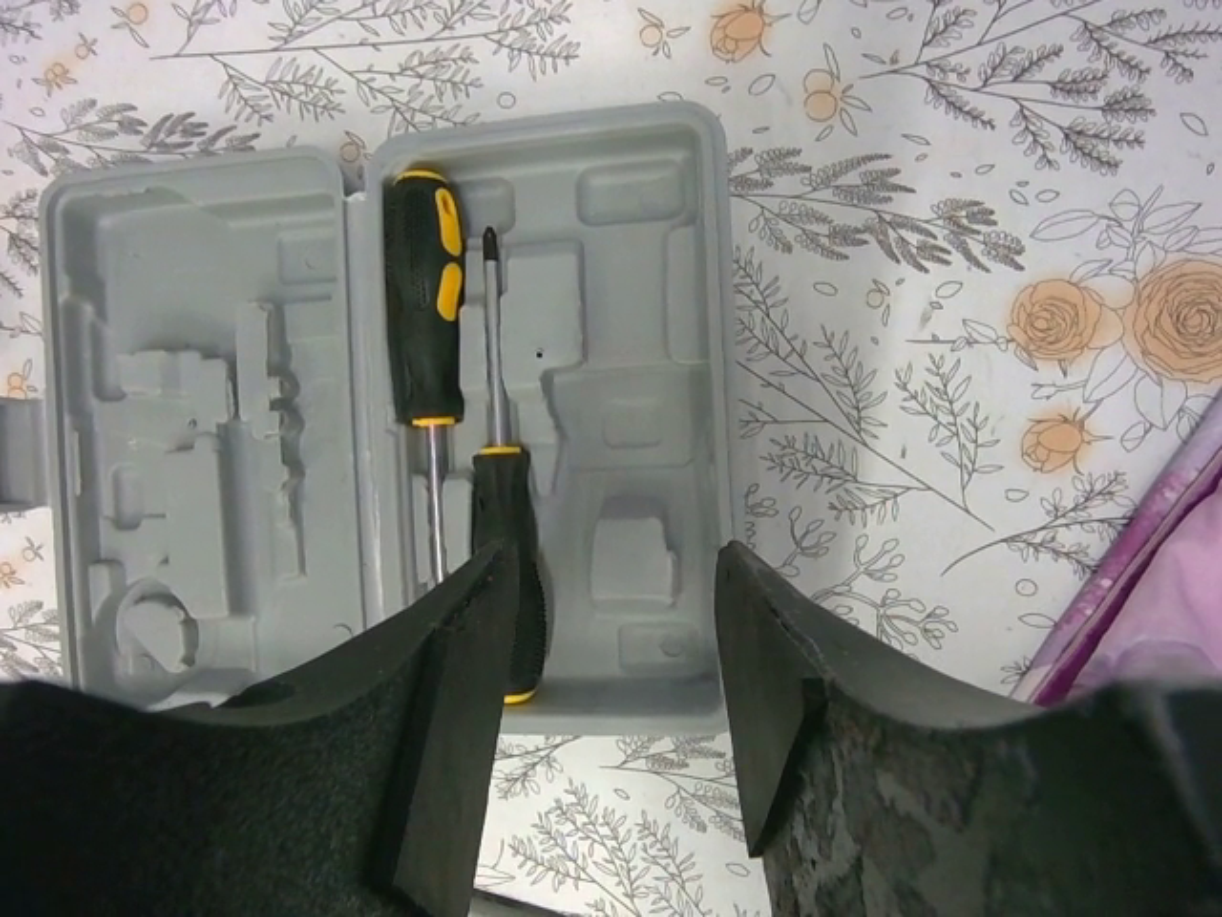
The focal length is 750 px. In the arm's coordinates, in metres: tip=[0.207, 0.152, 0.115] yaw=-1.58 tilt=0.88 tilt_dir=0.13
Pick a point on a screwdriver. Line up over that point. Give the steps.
Screwdriver: pixel (503, 514)
Where the gripper would land: (667, 521)
Gap right in the image ~ -0.053 m
Gap up in the image ~ 0.003 m
Image right, in the arm's axes = (cos(yaw), sin(yaw)) = (cos(-1.58), sin(-1.58)) = (-0.009, -1.000)
Image up, in the arm's axes = (-sin(yaw), cos(yaw)) = (1.000, -0.009)
Move = gap right * image right + gap up * image up = -0.053 * (-0.009, -1.000) + 0.003 * (1.000, -0.009) = (0.003, 0.053) m
Goal = tip + move = (0.207, 0.152) + (0.003, 0.053) = (0.210, 0.205) m
Length of the move = sqrt(0.003**2 + 0.053**2) = 0.053 m
Lined up before the move (within 0.02 m)? 0.053 >= 0.02, so no
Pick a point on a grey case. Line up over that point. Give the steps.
Grey case: pixel (226, 469)
Where the gripper would land: (667, 521)
Gap right in the image ~ -0.160 m
Gap up in the image ~ 0.018 m
Image right, in the arm's axes = (cos(yaw), sin(yaw)) = (cos(-1.58), sin(-1.58)) = (-0.009, -1.000)
Image up, in the arm's axes = (-sin(yaw), cos(yaw)) = (1.000, -0.009)
Move = gap right * image right + gap up * image up = -0.160 * (-0.009, -1.000) + 0.018 * (1.000, -0.009) = (0.019, 0.160) m
Goal = tip + move = (0.207, 0.152) + (0.019, 0.160) = (0.226, 0.312) m
Length of the move = sqrt(0.019**2 + 0.160**2) = 0.161 m
Lined up before the move (within 0.02 m)? 0.161 >= 0.02, so no
